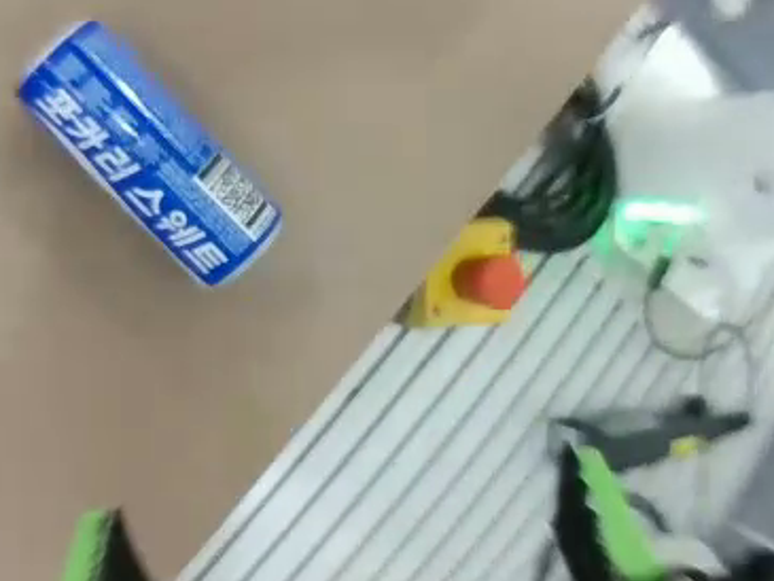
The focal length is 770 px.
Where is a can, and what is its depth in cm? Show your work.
Position in the image: (145, 181)
Edge pixels: (51, 48), (251, 264)
Size in the image = √((251 − 51)² + (264 − 48)²) = 294 px
Physical size ≈ 13.1 cm
Distance from the camera = focal length × physical size ÷ size in the image = 770 × 13.1 ÷ 294 = 34.3 cm
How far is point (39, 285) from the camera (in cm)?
36.3
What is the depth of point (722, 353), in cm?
69.1
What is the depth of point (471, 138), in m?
0.434
